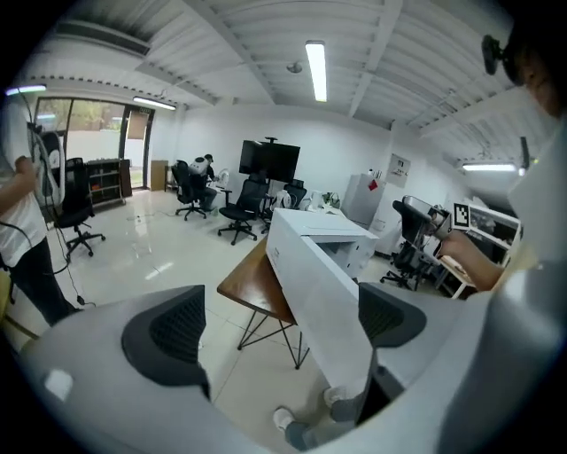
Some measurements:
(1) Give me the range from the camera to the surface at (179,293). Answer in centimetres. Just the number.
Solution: 6.4
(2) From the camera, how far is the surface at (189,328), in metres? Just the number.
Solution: 0.061
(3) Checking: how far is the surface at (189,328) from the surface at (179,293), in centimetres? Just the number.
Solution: 2.5
